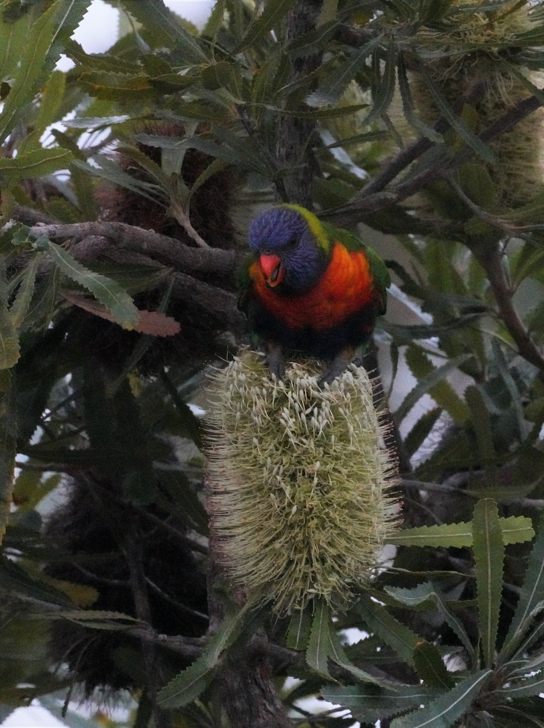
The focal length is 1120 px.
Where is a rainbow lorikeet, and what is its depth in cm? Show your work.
Pixel: (310, 287)
Endpoints: (271, 208), (347, 364)
Apparent span = sqrt((347 - 271)^2 + (364 - 208)^2) = 174 px
Real span ≈ 10.2 cm
Depth = focal length * real span / apparent span = 1120 * 10.2 / 174 = 65.7 cm
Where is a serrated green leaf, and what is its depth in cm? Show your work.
Pixel: (488, 572)
Endpoints: (486, 498), (489, 665)
Apparent span = sqrt((489 - 486)^2 + (665 - 498)^2) = 167 px
Real span ≈ 8.1 cm
Depth = focal length * real span / apparent span = 1120 * 8.1 / 167 = 54.3 cm
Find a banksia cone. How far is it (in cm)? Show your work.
Pixel: (296, 483)
Endpoints: (258, 354), (312, 597)
Apparent span = sqrt((312 - 258)^2 + (597 - 354)^2) = 249 px
Real span ≈ 12.7 cm
Depth = focal length * real span / apparent span = 1120 * 12.7 / 249 = 57.1 cm
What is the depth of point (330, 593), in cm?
57.8
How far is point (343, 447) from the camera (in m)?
0.571
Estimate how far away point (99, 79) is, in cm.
56.6
